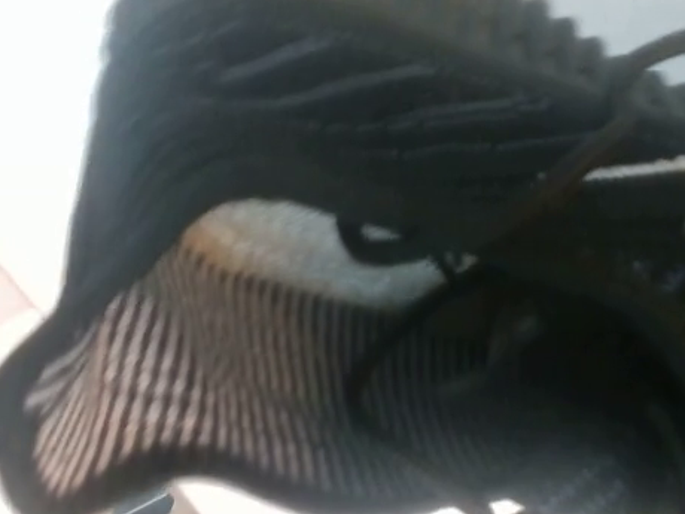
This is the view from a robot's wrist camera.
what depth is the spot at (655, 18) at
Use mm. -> I'd say 269 millimetres.
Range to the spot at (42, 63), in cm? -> That's 34.1 centimetres.
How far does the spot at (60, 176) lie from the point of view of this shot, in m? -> 0.344 metres from the camera.
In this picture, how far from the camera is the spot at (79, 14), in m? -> Estimated at 0.333 metres.
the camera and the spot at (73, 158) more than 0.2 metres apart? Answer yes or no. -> yes
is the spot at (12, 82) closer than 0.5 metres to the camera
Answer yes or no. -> yes
